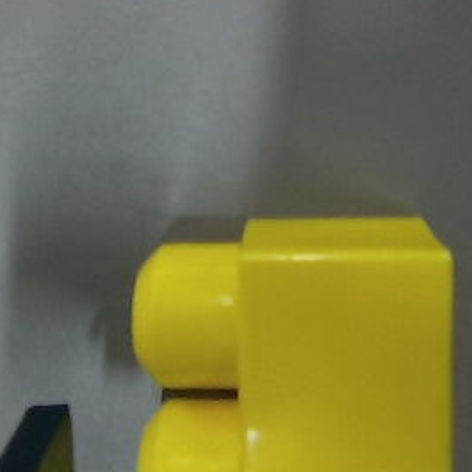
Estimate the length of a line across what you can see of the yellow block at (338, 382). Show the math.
Physical size ≈ 5.5 cm
Edges: (161, 382), (451, 382)
Size in pixels = 451 - 161 = 290 px
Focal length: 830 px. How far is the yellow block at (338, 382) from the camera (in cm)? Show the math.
Distance from the camera = focal length × physical size / size in pixels = 830 × 5.5 / 290 = 15.7 cm
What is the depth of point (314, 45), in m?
0.172
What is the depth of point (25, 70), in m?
0.172
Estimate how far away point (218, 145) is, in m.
0.174
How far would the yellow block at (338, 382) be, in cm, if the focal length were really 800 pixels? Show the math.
Distance from the camera = focal length × physical size / size in pixels = 800 × 5.5 / 290 = 15.2 cm
